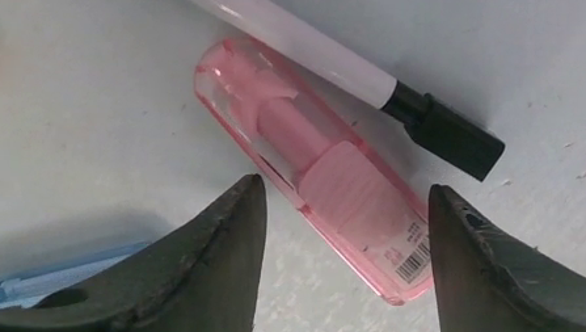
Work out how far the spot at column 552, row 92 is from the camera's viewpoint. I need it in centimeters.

14.9

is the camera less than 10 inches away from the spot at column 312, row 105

yes

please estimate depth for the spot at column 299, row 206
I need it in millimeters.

145

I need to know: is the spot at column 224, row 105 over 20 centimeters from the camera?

no

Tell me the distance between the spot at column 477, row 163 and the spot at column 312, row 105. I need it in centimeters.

4.6

